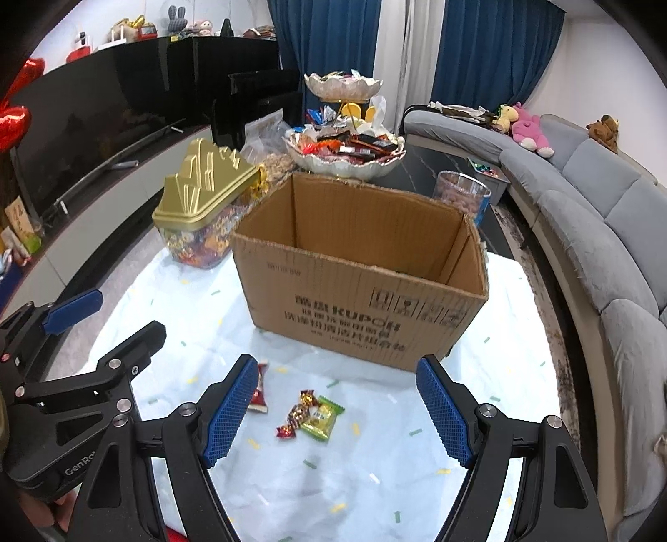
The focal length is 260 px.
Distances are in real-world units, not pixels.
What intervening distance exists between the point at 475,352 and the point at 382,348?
150 millimetres

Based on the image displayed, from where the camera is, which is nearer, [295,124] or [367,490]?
[367,490]

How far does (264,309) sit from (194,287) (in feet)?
0.55

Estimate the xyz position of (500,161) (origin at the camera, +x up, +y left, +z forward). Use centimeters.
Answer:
(89.8, -116.5, 141.1)

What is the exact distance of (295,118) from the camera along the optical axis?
2168mm

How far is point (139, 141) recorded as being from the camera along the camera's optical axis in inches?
39.30

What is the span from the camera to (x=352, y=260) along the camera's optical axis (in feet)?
1.25

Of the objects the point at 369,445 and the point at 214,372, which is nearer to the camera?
the point at 369,445

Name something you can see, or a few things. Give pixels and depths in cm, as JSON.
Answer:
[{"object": "red-gold twisted sweet", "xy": [297, 413], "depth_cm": 23.9}, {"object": "open brown cardboard box", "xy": [359, 292], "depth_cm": 21.2}, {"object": "green candy packet", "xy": [323, 419], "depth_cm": 24.0}]

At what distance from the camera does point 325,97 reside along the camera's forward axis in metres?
0.49

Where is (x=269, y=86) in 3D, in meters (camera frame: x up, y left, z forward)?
(1.608, 0.549, 1.552)

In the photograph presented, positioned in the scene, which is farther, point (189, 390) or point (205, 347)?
point (205, 347)

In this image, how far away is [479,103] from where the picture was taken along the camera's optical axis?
69.10 inches

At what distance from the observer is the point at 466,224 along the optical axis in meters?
0.26

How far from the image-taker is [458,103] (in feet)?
6.02

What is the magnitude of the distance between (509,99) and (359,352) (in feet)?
9.38

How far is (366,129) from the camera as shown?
74.5 cm

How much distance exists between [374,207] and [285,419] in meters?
0.27
